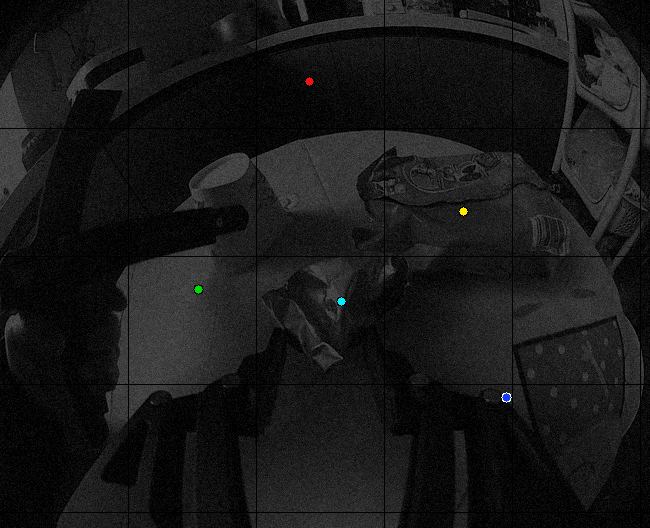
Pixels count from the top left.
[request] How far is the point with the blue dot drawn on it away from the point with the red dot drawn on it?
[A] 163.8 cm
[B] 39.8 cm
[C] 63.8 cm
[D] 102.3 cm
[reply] [D]
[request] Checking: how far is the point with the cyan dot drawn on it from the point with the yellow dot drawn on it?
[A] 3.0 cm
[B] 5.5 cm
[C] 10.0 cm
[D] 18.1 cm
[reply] [C]
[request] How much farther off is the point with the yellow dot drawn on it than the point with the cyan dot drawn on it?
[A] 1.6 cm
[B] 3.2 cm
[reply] [B]
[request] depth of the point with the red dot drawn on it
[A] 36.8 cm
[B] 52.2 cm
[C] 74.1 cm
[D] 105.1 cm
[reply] [C]
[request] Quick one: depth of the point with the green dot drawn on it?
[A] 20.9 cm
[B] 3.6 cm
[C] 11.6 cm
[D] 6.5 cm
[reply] [A]
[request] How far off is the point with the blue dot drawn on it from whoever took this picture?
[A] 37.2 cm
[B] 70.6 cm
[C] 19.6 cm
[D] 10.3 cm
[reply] [D]
